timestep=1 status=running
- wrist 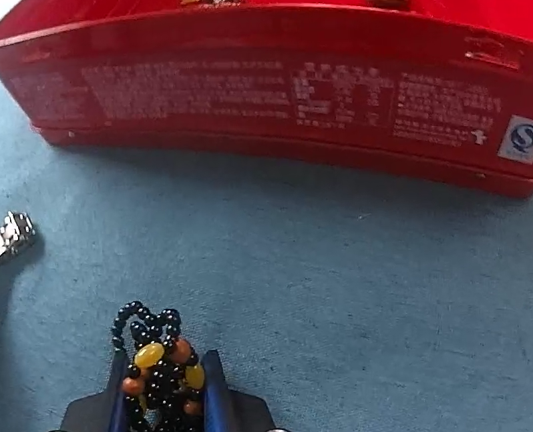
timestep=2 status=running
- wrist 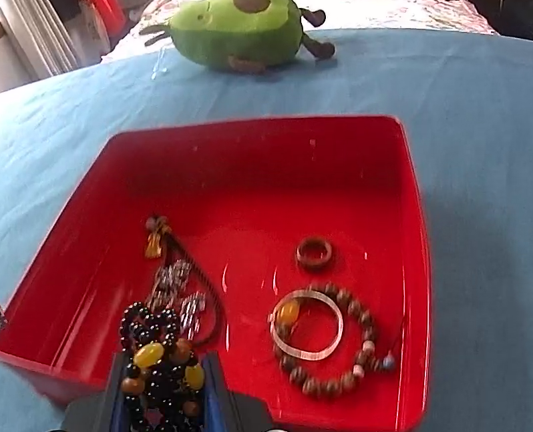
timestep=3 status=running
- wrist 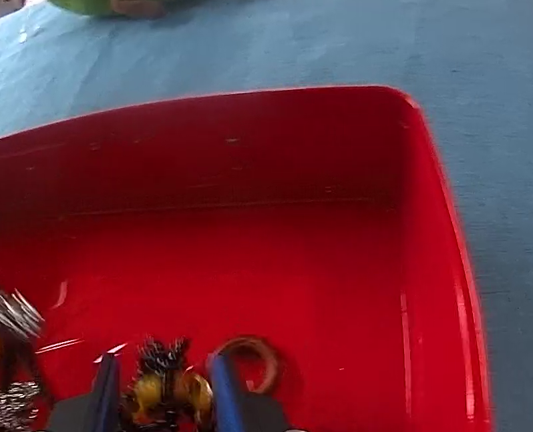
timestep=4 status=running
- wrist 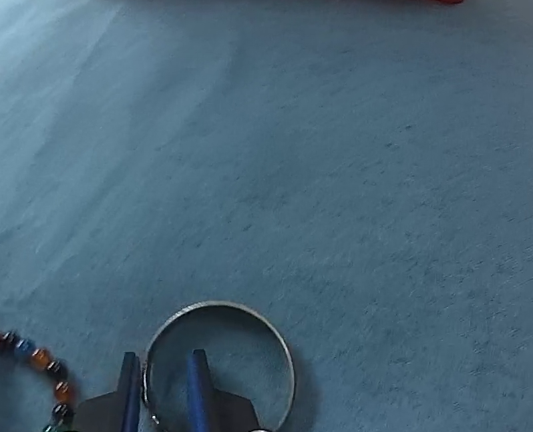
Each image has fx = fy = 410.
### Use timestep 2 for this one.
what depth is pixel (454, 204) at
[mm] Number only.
319

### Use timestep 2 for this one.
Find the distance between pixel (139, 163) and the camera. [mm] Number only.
367

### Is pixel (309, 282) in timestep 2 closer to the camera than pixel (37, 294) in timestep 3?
No

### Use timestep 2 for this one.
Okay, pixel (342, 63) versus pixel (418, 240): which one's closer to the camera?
pixel (418, 240)

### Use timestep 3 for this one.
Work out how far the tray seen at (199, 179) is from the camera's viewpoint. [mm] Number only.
184

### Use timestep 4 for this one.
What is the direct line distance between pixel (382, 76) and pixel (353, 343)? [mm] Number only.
112

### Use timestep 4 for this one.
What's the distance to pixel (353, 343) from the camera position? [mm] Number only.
119

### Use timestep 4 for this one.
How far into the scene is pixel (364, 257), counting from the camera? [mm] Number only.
132

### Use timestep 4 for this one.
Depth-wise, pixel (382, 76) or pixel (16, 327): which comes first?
pixel (16, 327)

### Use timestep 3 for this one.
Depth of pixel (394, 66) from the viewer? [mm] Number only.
254

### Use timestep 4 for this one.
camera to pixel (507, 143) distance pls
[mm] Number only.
149

